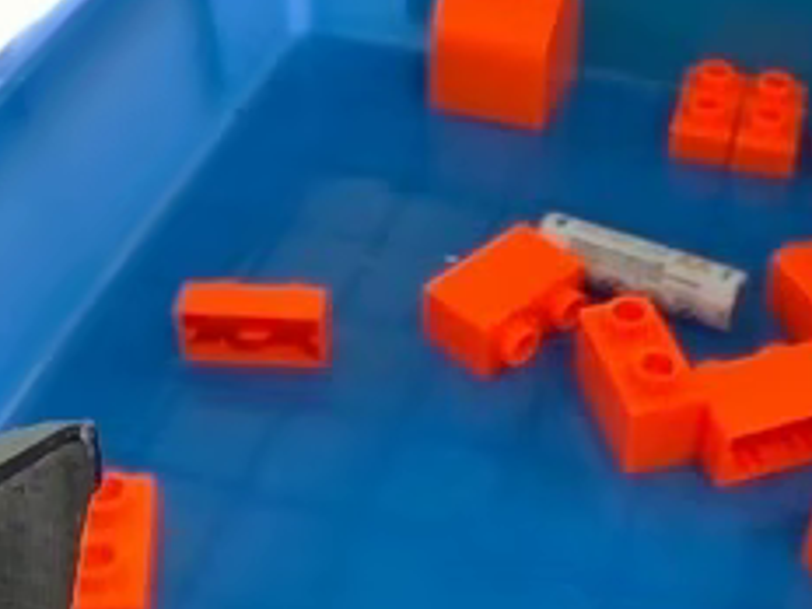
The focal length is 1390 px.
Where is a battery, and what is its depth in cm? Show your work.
Position in the image: (652, 260)
Edge pixels: (559, 243), (735, 301)
Span in the image = sqrt((735 - 559)^2 + (301 - 243)^2) = 185 px
Physical span ≈ 3.9 cm
Depth = focal length * physical span / span in the image = 1390 * 3.9 / 185 = 29.3 cm
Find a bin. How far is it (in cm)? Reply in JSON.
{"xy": [565, 467], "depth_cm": 26.6}
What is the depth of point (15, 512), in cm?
8.5
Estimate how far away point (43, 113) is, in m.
0.27
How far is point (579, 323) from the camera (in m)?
0.28
